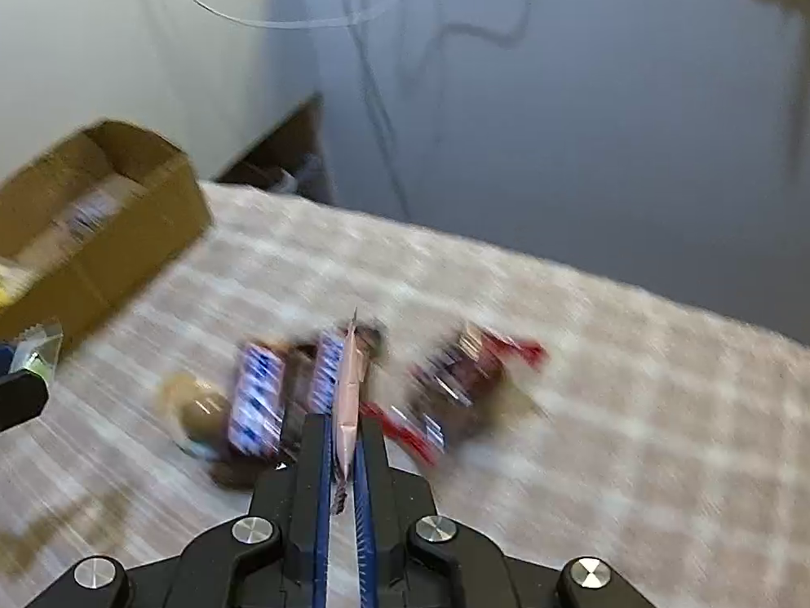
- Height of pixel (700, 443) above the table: 0.0 cm
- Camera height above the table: 21.2 cm
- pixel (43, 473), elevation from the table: 0.0 cm
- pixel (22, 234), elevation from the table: 1.6 cm
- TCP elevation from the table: 9.2 cm
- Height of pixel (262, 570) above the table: 13.1 cm
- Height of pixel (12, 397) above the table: 9.9 cm
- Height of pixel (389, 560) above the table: 12.8 cm
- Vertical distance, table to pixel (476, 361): 3.2 cm
